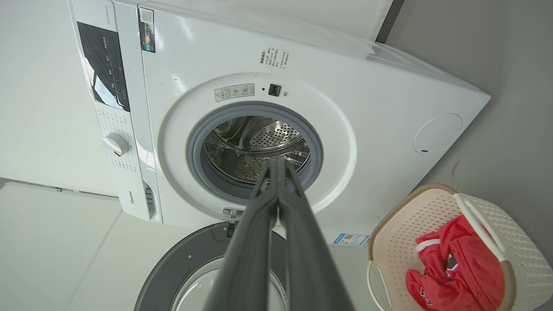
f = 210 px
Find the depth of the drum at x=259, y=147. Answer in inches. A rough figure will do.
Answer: roughly 39 inches
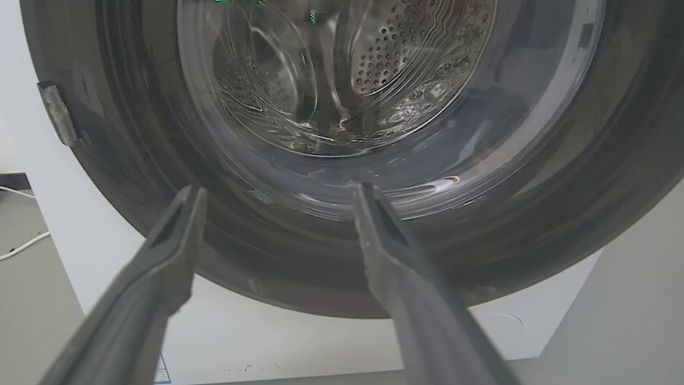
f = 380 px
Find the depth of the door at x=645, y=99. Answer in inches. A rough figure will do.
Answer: roughly 13 inches
